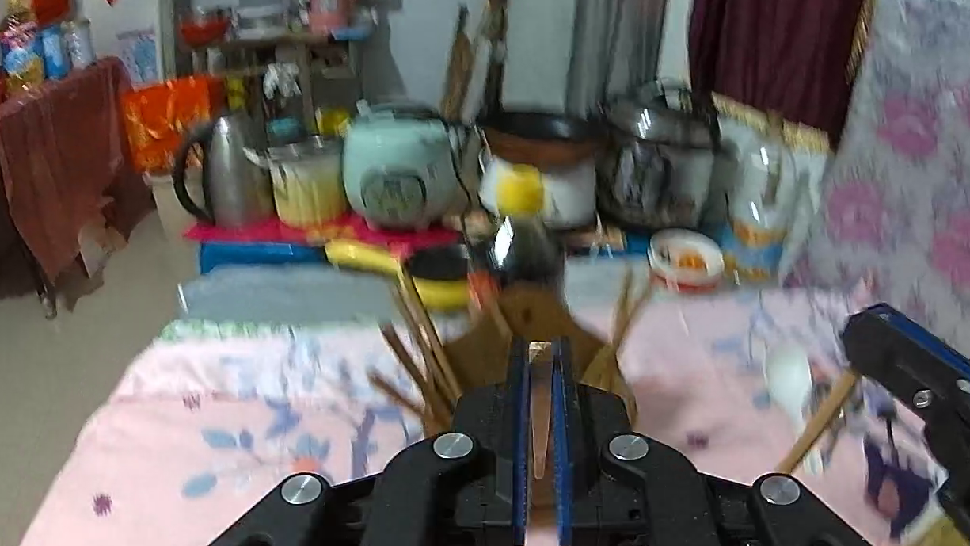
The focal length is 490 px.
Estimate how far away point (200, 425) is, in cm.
38.4
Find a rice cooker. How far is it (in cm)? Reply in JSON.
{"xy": [400, 170], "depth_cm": 80.7}
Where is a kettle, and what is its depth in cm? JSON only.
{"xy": [237, 188], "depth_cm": 81.1}
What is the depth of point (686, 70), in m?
1.131
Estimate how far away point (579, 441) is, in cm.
8.2
